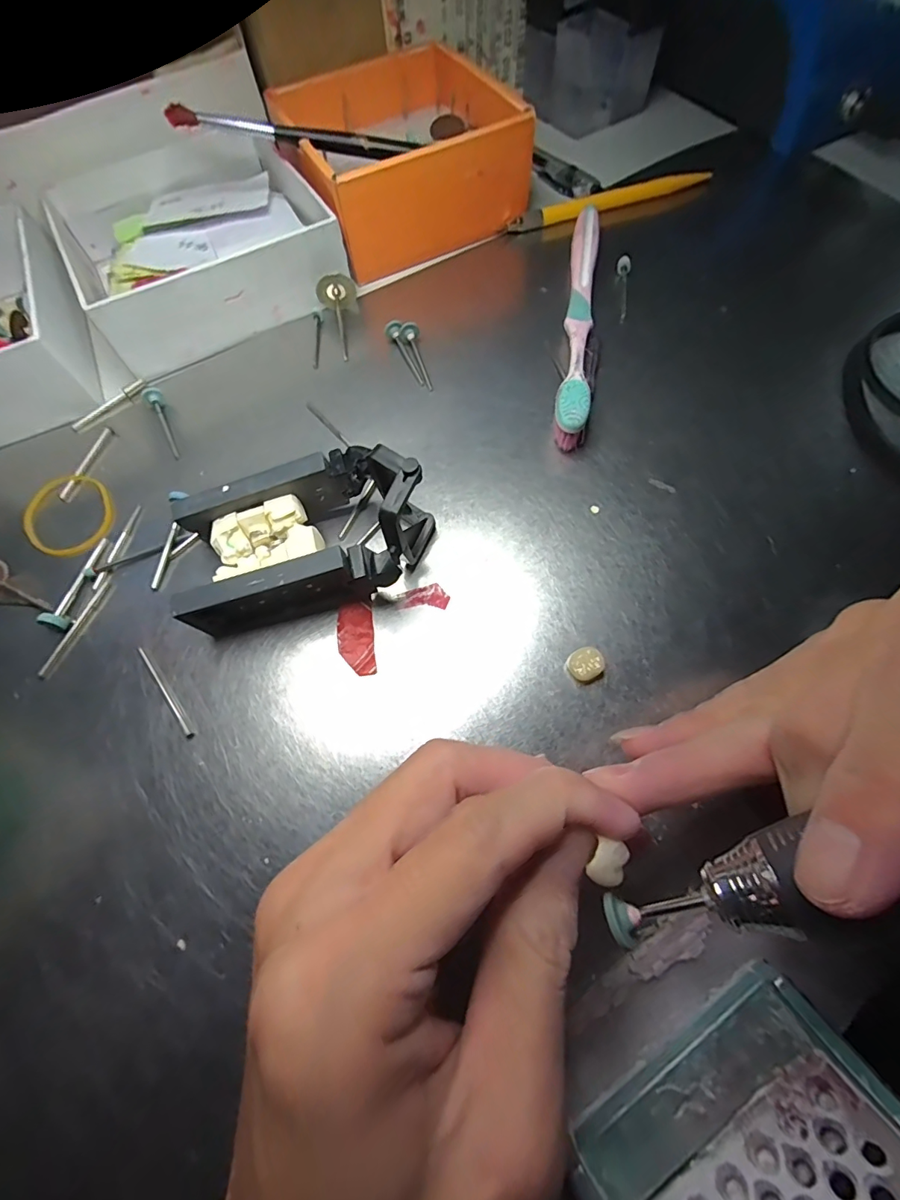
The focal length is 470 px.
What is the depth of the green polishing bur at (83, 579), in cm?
19.5
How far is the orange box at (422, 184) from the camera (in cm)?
28.1
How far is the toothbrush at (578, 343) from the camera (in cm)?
23.7
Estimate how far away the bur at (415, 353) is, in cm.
24.3
